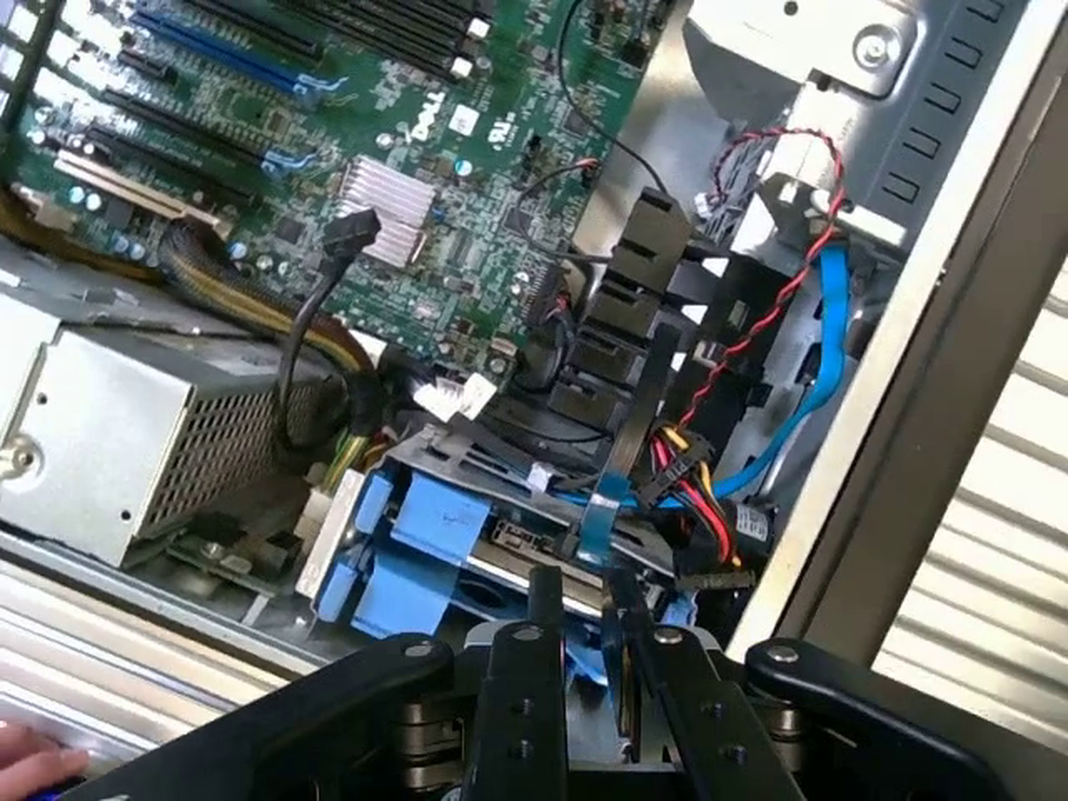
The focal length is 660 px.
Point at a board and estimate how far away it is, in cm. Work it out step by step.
Pixel: (458, 307)
Edge pixels: (55, 33), (582, 210)
Size in pixels = √((582 - 55)² + (210 - 33)²) = 556 px
Physical size ≈ 28.4 cm
Depth = focal length · physical size / size in pixels = 660 · 28.4 / 556 = 33.7 cm
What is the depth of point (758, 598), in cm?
20.0
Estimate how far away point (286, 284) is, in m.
0.343
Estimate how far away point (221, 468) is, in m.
0.247
